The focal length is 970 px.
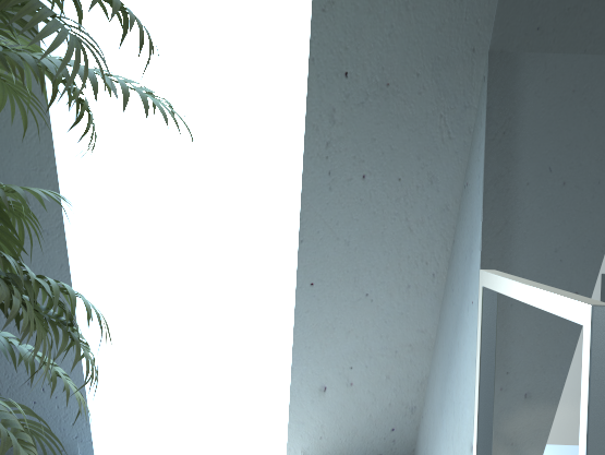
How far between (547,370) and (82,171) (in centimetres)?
167

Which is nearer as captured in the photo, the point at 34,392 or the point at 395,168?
the point at 395,168

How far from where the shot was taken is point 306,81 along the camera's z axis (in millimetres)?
2466

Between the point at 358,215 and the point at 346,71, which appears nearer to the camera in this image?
the point at 346,71

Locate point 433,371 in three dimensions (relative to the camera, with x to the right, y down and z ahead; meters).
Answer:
(0.40, 0.45, 3.01)

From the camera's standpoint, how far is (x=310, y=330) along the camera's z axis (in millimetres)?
2971

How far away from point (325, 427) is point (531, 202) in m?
1.54

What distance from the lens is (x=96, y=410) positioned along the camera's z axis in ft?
11.0

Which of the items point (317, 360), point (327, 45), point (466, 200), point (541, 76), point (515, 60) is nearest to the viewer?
point (541, 76)

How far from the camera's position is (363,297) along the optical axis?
2.89 m

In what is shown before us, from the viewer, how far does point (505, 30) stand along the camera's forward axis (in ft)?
7.26

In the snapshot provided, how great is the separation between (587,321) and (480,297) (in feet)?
1.97

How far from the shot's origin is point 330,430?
326cm

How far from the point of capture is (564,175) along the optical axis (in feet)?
5.69

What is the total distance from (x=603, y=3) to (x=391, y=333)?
1595 millimetres

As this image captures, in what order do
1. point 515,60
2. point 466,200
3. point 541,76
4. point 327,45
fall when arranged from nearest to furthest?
1. point 541,76
2. point 515,60
3. point 327,45
4. point 466,200

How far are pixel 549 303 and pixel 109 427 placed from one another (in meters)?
2.61

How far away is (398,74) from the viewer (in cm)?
243

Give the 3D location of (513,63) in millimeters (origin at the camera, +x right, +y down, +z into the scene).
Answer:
(462, -357, 2122)

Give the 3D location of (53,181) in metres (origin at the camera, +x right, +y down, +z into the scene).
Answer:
(-0.68, -0.13, 2.62)

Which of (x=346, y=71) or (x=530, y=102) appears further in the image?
(x=346, y=71)

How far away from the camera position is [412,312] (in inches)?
115

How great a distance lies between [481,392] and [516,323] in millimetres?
294
